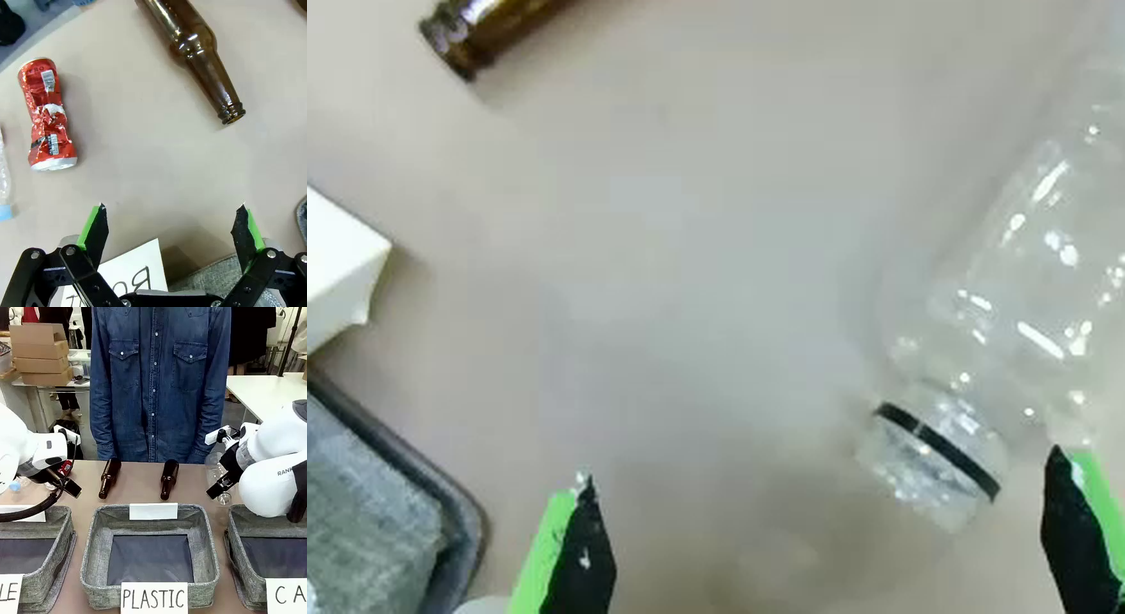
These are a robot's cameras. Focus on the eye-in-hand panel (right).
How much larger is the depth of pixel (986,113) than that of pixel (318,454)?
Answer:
around 6 cm
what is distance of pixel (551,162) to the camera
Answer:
around 26 cm
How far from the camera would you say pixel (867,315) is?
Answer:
around 25 cm
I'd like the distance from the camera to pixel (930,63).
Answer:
around 26 cm
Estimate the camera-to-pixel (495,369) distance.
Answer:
around 25 cm
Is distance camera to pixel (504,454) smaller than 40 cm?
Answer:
yes
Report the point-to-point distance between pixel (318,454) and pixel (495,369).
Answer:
around 7 cm
